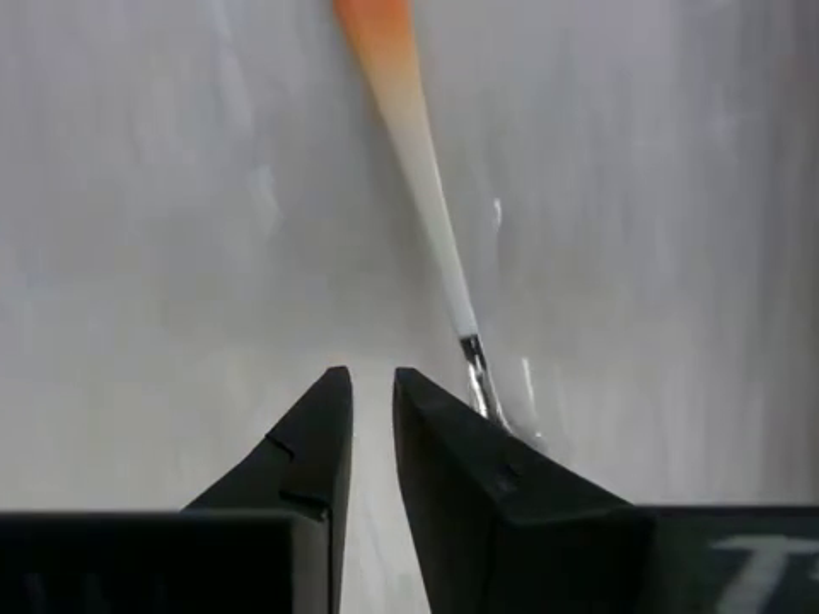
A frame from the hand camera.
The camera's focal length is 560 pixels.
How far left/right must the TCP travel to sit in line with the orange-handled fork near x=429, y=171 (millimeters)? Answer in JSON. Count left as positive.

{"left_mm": -12}

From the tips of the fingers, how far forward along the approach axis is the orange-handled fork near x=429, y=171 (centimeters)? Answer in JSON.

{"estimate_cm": 3}

